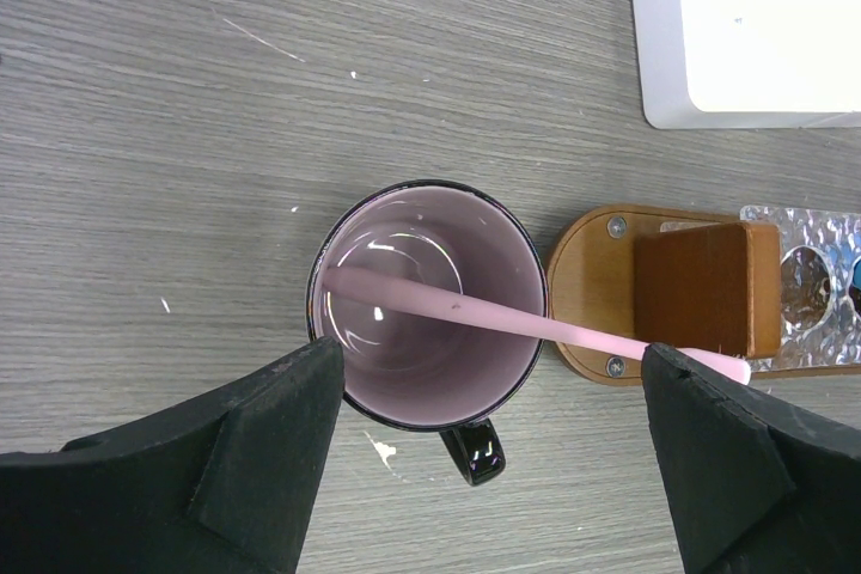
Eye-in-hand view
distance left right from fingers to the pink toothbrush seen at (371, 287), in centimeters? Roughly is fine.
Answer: 5 cm to the left to line up with the pink toothbrush seen at (371, 287).
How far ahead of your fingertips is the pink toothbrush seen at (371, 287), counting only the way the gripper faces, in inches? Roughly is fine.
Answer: 2 in ahead.
